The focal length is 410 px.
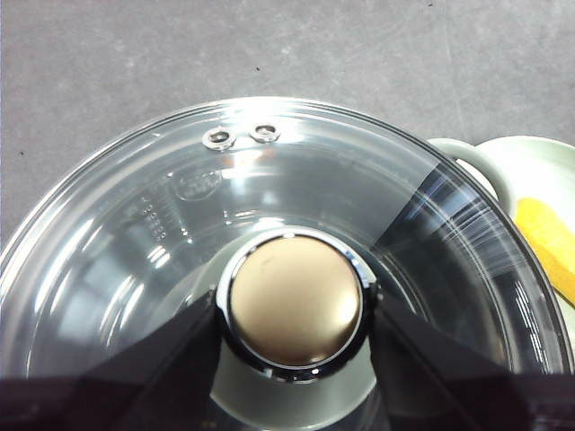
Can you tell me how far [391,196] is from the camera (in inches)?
8.04

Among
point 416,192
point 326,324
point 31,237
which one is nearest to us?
point 326,324

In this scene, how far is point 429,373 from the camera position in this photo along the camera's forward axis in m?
0.08

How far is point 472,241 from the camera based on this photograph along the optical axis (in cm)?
19.2

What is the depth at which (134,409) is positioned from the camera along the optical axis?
0.07 metres

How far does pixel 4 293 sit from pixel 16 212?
0.20 metres

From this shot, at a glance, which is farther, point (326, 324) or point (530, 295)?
point (530, 295)

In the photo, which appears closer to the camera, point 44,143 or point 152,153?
point 152,153

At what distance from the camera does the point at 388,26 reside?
45.9 cm

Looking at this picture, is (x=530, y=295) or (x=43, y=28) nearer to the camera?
(x=530, y=295)

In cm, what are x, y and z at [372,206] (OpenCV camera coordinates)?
(3.9, -0.5, 20.6)

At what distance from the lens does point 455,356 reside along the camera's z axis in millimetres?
86

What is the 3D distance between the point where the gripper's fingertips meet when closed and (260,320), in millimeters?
30

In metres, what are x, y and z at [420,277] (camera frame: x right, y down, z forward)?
(0.062, 0.030, 0.200)

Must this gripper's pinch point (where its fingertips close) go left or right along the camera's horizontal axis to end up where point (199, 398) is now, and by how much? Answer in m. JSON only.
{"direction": "left", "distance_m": 0.023}

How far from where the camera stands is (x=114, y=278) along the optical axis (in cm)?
19.2

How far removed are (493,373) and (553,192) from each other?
0.36 meters

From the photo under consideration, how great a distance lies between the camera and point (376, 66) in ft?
1.41

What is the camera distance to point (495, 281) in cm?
18.5

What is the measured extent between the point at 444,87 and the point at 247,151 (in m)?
0.30

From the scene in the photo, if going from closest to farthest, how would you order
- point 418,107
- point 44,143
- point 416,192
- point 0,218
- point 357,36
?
point 416,192, point 0,218, point 44,143, point 418,107, point 357,36

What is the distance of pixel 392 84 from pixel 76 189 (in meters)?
0.33

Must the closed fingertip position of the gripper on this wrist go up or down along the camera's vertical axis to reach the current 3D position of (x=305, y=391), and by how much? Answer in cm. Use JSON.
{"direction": "down", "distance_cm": 2.3}

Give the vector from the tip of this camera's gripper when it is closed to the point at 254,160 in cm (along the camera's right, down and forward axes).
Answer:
(-1.9, -5.4, 6.6)

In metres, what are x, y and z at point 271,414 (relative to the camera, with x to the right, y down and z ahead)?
(-0.006, 0.056, 0.115)

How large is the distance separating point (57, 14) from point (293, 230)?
0.46m
